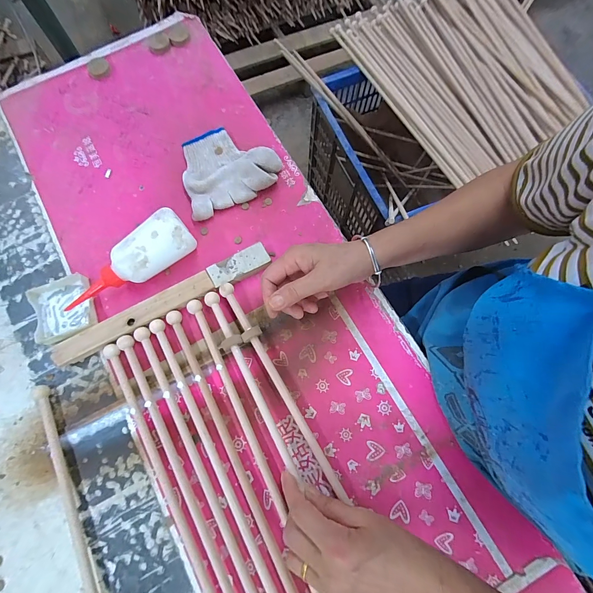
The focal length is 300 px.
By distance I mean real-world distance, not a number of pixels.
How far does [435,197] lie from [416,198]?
0.070 metres

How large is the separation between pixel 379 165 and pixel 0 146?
3.142 feet

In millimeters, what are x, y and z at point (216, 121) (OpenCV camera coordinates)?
(-127, -275, 474)

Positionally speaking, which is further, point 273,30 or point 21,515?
point 273,30

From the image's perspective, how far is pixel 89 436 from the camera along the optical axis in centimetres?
35.3

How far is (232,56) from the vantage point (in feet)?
3.936

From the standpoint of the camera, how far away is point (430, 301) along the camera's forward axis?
430 mm

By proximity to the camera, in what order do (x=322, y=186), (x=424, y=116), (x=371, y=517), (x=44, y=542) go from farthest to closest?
(x=322, y=186)
(x=424, y=116)
(x=44, y=542)
(x=371, y=517)

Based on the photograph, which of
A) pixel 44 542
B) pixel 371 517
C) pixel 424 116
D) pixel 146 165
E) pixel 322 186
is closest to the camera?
pixel 371 517

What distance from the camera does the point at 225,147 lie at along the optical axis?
17.68 inches

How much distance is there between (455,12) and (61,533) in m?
1.311

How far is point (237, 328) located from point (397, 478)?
0.258m

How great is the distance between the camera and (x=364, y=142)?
96.8cm

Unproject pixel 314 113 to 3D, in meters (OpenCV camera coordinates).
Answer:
(0.052, -0.528, 0.881)

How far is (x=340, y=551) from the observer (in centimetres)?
25.7

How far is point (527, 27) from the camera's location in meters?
0.868

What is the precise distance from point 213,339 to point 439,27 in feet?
3.268

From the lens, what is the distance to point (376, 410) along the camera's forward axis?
367 millimetres

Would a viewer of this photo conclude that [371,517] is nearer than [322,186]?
Yes

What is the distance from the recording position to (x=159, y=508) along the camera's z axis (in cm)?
33.6

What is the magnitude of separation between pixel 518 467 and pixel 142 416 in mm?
372

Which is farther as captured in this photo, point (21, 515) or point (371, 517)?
point (21, 515)

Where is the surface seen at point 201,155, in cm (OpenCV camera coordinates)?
(-14.0, -20.9, 44.6)
